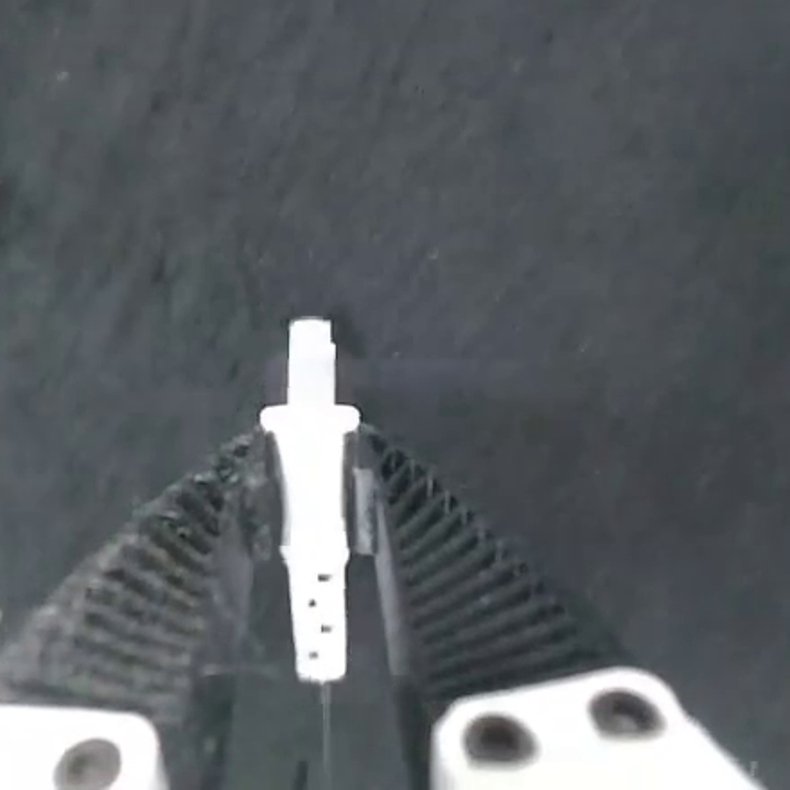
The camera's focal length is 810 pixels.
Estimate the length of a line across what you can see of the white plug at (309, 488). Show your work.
Actual size ≈ 6.1 cm
Opposite edges: (309, 318), (309, 679)
Size in pixels = 679 − 318 = 361 px
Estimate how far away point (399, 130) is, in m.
0.131
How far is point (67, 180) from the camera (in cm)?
12.6
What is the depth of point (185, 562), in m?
0.097
